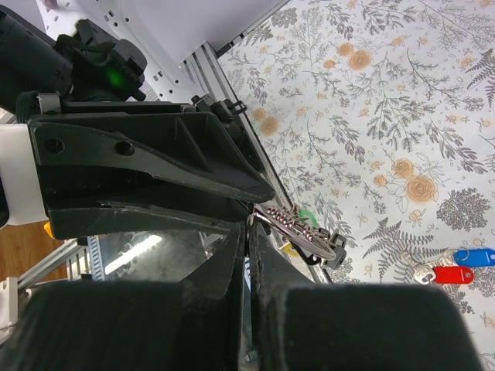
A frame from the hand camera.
1. Suppose the picture is rotated 180 degrees. Which side of the gripper would the blue key @ (476, 256) then be on, right or left? Answer in JSON.
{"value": "left"}
2. If you read the photo like a line of English text, does the red key @ (447, 274) come after or before the middle? Answer in JSON.
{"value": "after"}
